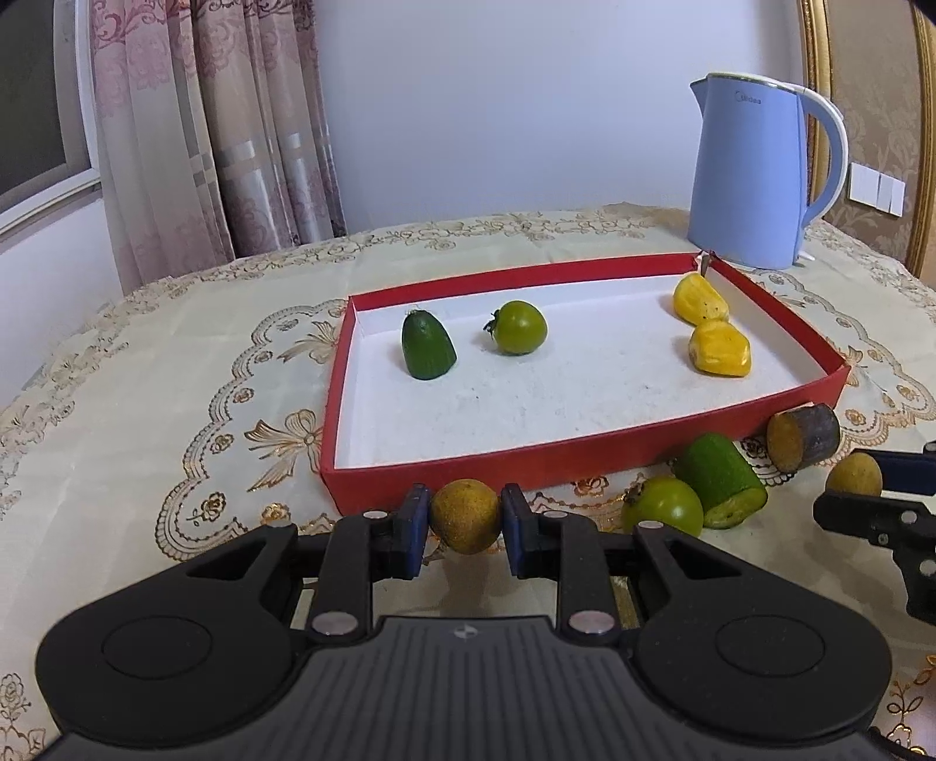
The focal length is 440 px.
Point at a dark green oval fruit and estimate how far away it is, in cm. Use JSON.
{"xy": [430, 357], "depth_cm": 27.4}
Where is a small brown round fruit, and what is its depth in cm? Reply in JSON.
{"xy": [466, 508], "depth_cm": 13.2}
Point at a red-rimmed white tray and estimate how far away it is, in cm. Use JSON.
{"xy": [612, 394], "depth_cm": 25.6}
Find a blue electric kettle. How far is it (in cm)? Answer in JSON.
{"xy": [749, 215], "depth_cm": 39.6}
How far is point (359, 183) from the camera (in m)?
1.20
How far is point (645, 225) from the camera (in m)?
0.53
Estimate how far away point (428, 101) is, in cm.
101.9
